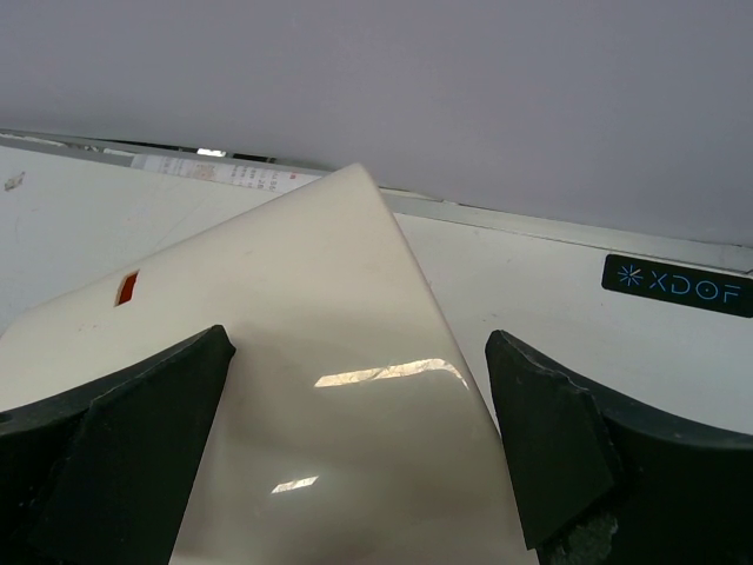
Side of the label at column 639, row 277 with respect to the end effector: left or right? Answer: It's right for the label at column 639, row 277.
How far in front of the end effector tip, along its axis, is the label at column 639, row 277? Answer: Approx. 17.0 centimeters.
